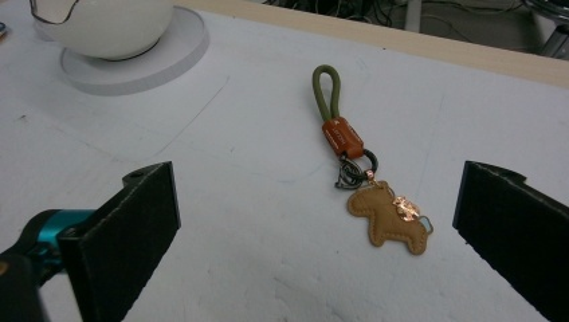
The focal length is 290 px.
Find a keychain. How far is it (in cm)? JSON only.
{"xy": [397, 223], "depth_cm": 19.6}
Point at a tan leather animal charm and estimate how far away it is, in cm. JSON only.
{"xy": [372, 203], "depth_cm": 20.6}
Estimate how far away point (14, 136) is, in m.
0.274
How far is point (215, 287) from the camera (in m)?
0.181
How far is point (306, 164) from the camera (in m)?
0.234
